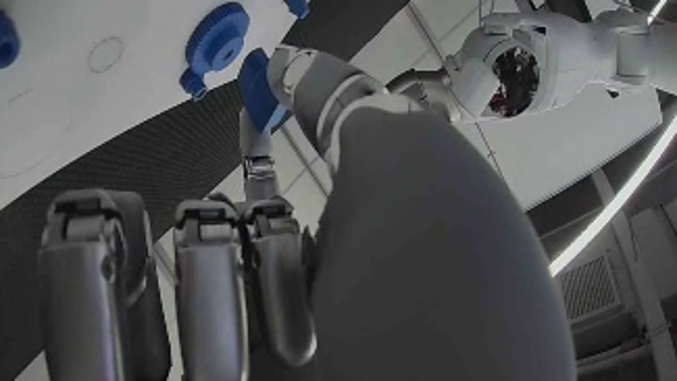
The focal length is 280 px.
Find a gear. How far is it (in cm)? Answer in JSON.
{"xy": [215, 36], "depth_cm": 20.9}
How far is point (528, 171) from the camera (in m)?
1.327
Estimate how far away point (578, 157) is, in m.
1.228
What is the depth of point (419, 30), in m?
1.365
